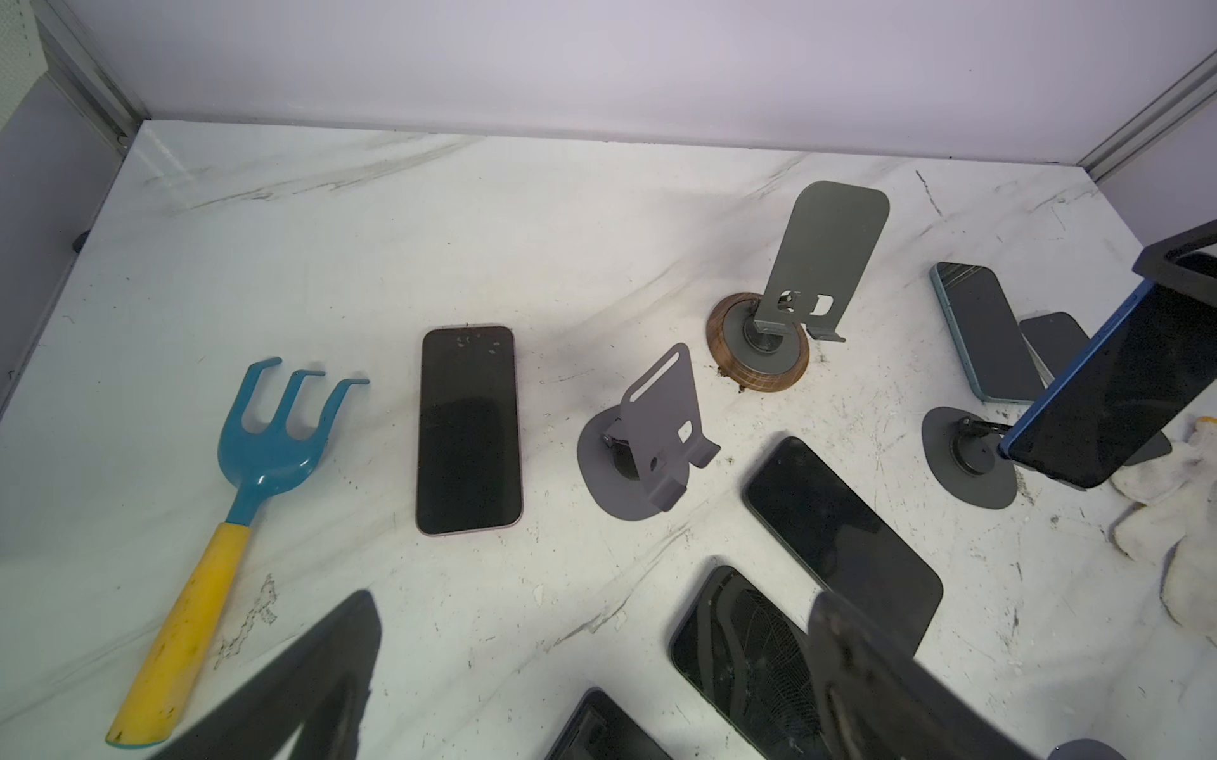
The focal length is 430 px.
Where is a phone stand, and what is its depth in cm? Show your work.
Location: (956, 461)
Endpoints: (962, 411), (976, 505)
Size in the image = √((976 - 962)² + (505 - 411)²) = 95 px
Actual size ≈ 7.6 cm
Distance = focal length · actual size / size in the image = 430 · 7.6 / 95 = 34.4 cm
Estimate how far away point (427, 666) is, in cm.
25.6
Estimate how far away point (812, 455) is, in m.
0.340
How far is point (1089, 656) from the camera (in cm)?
31.0
